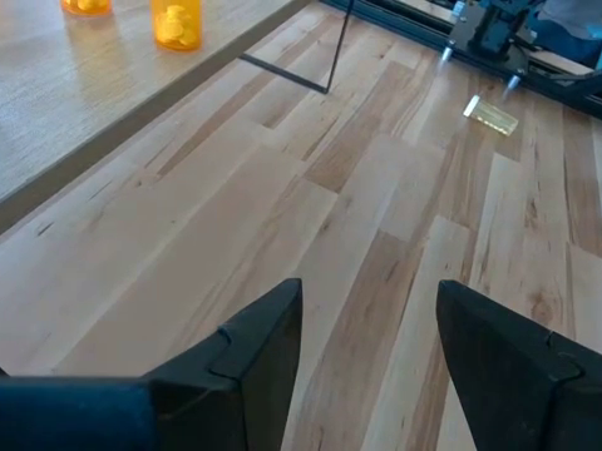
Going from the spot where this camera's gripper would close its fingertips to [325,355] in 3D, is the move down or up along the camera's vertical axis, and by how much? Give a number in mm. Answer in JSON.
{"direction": "down", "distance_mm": 69}

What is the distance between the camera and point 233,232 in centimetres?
32.9

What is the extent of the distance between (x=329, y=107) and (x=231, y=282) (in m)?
0.25

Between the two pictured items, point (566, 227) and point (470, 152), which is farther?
point (470, 152)

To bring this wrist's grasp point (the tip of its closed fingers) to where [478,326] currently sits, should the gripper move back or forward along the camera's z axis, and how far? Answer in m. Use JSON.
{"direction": "back", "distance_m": 0.029}

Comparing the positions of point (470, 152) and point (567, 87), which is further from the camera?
point (567, 87)

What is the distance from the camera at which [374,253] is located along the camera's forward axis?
338 millimetres

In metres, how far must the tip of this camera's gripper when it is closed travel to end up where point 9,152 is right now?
0.14

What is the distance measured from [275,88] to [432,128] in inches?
7.43

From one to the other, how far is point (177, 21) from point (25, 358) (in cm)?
20.7

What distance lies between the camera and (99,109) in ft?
0.56

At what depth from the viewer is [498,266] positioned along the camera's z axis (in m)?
0.35

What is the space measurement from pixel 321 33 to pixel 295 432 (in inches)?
20.45

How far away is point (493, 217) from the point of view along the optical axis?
390 mm

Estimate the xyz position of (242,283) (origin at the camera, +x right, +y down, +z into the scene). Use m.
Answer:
(-0.042, 0.043, 0.302)

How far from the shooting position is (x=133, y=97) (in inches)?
7.09

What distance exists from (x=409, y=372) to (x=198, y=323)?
0.15 m

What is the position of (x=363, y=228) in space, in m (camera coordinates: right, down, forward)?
(0.055, 0.003, 0.354)

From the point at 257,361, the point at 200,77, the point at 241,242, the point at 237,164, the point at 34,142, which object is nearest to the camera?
the point at 257,361

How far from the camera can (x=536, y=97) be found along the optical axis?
1.899ft

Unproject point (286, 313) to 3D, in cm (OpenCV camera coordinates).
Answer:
(-0.3, 1.8, 8.3)

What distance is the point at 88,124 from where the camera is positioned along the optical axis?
0.541ft

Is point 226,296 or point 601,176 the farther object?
point 601,176

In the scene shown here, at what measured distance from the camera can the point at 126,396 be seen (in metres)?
0.04

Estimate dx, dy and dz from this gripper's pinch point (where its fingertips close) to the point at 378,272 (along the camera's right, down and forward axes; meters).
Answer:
(0.043, 0.018, 0.219)

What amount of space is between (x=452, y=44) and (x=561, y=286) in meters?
0.40

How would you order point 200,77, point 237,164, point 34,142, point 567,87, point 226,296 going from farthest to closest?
point 567,87 → point 237,164 → point 226,296 → point 200,77 → point 34,142
